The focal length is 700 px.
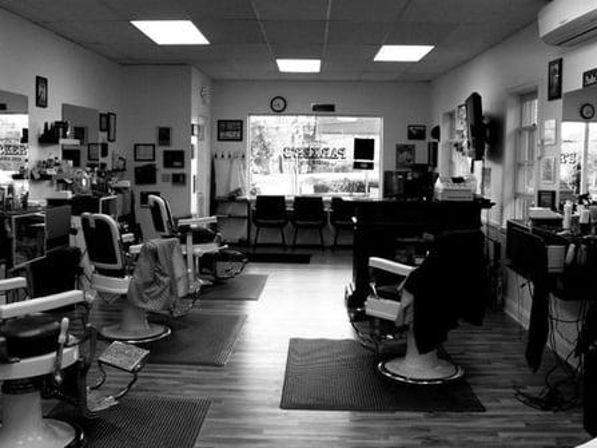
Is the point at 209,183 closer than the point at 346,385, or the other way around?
the point at 346,385

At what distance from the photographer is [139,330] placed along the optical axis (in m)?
5.22

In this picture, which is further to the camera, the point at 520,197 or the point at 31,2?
the point at 520,197

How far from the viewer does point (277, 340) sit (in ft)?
17.4

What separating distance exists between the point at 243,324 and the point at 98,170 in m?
3.13

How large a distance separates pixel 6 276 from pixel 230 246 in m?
5.89

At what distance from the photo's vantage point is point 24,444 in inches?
123

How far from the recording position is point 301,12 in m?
5.97

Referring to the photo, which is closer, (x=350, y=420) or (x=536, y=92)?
(x=350, y=420)

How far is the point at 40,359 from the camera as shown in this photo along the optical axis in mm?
3056

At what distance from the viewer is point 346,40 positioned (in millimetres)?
7333

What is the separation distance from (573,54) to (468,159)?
3.33 m

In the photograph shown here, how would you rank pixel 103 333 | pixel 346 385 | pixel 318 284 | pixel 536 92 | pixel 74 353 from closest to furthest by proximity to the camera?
pixel 74 353
pixel 346 385
pixel 103 333
pixel 536 92
pixel 318 284

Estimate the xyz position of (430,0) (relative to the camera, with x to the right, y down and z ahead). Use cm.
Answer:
(103, -174, 545)

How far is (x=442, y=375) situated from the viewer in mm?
4388

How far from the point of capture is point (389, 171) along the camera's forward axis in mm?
10627

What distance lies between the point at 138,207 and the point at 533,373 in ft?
20.5

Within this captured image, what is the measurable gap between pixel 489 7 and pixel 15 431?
4609 mm

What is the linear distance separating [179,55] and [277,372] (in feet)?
16.9

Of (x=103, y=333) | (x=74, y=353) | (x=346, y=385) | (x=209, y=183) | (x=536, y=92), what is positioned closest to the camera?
(x=74, y=353)

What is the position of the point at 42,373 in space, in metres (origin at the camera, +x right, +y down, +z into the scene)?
(-1.14, 0.66, 3.07)

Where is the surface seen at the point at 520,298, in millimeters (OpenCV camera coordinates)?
(1925, 650, 6091)

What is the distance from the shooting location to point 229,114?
11.0 meters
